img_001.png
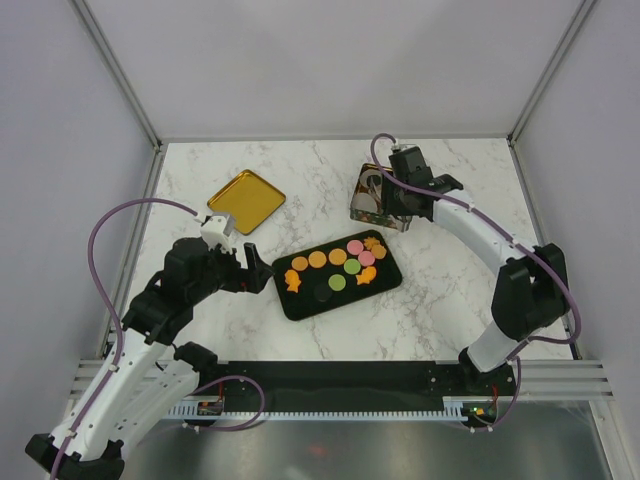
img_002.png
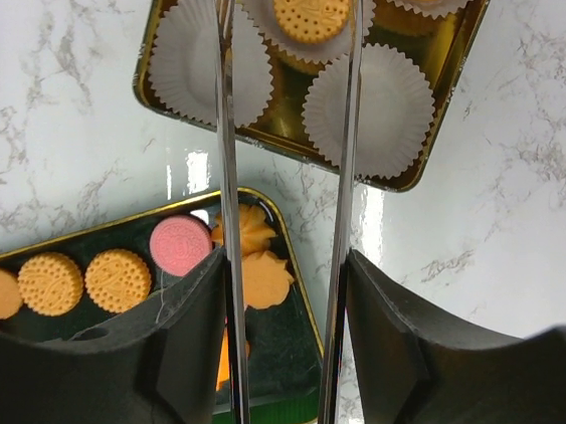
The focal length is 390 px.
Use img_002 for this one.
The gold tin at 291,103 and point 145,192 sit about 0.13 m from each other.
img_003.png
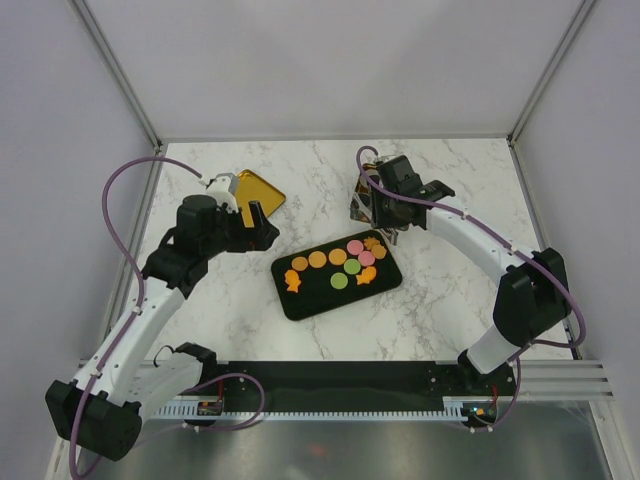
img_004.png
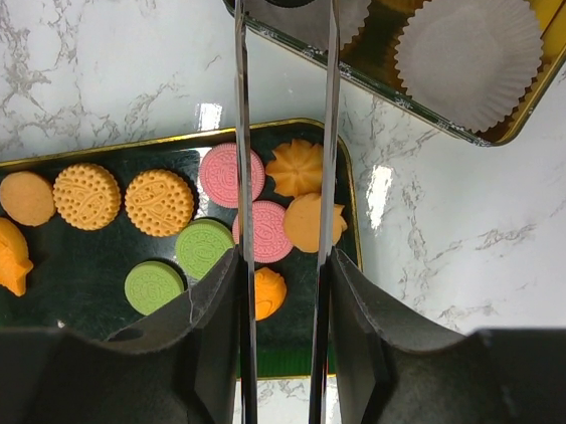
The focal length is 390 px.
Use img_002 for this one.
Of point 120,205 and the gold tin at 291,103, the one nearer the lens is the gold tin at 291,103.
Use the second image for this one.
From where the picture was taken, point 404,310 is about 0.09 m away.
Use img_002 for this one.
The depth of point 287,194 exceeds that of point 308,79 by 0.04 m.
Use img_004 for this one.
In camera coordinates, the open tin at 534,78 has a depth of 0.21 m.
